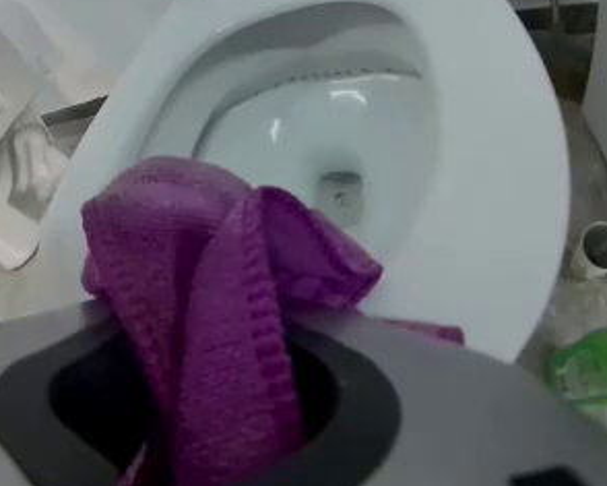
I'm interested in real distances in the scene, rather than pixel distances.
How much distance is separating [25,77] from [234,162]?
0.918 m

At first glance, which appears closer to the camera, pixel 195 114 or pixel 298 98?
pixel 195 114

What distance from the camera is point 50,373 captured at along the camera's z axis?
53mm

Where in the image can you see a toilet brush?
(603,243)

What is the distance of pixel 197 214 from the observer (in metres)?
0.093

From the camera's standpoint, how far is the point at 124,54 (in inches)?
36.07

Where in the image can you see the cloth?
(211,309)

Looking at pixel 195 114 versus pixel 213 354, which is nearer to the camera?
pixel 213 354

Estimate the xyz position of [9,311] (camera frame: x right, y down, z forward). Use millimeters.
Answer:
(-974, 330, 831)

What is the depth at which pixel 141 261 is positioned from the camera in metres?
0.078

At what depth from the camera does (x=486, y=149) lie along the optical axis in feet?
0.475

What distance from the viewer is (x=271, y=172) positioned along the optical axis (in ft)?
1.603

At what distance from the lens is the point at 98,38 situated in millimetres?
841

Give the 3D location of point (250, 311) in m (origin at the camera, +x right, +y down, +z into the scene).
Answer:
(-0.011, 0.016, 0.074)

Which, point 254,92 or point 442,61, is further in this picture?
point 254,92

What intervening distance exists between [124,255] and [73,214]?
0.569 ft

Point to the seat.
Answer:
(502,123)

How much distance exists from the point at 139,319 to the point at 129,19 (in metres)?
1.168

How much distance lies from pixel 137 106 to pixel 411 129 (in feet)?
1.068

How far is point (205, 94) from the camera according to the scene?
0.341 meters
